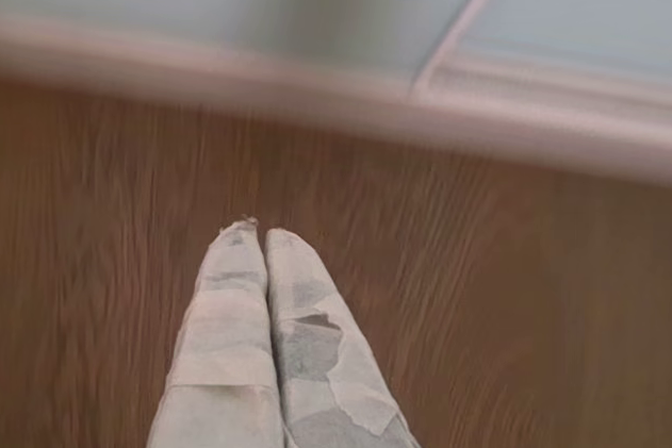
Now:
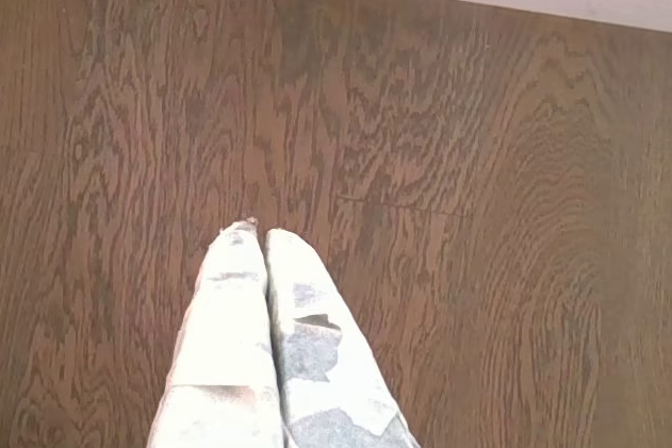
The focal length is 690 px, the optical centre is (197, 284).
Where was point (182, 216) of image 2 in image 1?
[165, 342]
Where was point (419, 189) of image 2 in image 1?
[385, 315]
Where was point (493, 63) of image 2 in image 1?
[451, 200]
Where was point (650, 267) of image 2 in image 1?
[597, 390]
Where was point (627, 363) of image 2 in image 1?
out of view
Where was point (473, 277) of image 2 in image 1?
[435, 400]
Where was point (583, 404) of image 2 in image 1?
out of view
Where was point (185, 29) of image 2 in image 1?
[169, 166]
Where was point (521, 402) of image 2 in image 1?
out of view
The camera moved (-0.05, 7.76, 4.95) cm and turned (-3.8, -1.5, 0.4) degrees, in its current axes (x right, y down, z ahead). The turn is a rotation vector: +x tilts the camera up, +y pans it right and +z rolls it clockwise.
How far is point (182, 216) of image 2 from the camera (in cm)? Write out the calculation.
Match in image 1: (165, 342)
Lens distortion: small
Without the rotation = (165, 342) rotated by (3.8, 1.5, -0.4) degrees = (183, 296)
Shift in y = 296 − 216 = 80 px
Pixels from centre = 296 − 284 = 12 px
Depth = (focal length × move down − pixels from centre × move ahead) / shift = (690 × 7.76 − 12 × 4.95) / 80 = (5354.4 − 59.4) / 80 = 5295 / 80 = 66.2 cm
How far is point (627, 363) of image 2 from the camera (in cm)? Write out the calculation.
Match in image 1: out of view, so can't triangulate
Depth ≈ 65.1 cm
